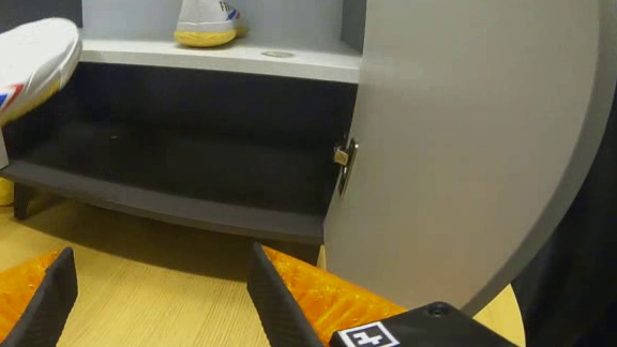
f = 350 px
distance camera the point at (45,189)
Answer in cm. Looks like 33.9 centimeters.
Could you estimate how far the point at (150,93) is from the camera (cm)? The point at (150,93) sits about 53.5 centimeters away.
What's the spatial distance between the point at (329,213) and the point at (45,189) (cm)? That's roughly 35.3 centimeters.
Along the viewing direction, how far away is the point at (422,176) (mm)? Its depth is about 201 millimeters.
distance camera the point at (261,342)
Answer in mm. That's 351 millimeters.
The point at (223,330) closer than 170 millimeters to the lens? no
